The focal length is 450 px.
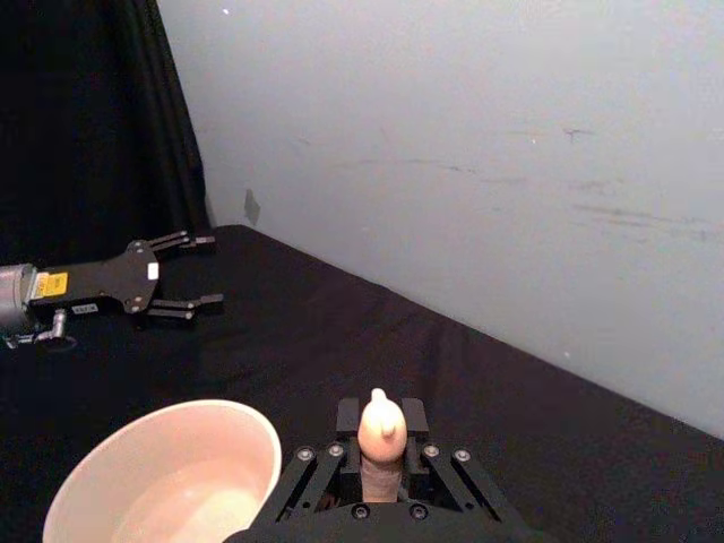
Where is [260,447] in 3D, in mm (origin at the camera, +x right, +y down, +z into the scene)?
(-66, 118, 297)

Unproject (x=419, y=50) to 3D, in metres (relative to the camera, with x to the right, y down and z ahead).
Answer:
(0.058, -0.217, 0.433)

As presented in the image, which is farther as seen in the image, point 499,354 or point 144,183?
point 144,183

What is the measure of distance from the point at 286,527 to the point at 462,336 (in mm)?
404

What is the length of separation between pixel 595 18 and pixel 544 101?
0.210 ft

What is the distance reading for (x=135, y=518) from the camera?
28.9 centimetres

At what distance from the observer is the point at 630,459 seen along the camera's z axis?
324mm

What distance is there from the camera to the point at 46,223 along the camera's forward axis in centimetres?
84.8

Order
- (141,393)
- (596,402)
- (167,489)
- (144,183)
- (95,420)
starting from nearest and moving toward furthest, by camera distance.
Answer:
(167,489) < (596,402) < (95,420) < (141,393) < (144,183)

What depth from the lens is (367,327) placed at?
20.20 inches

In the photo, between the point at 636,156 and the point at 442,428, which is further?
the point at 442,428

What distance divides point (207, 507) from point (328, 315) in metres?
0.275

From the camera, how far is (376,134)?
52.0 cm

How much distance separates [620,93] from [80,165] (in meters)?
0.915

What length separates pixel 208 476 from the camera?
0.319m

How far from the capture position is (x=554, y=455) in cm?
33.4

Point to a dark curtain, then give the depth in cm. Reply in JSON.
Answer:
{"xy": [80, 114], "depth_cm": 84.1}

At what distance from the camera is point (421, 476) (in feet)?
0.429
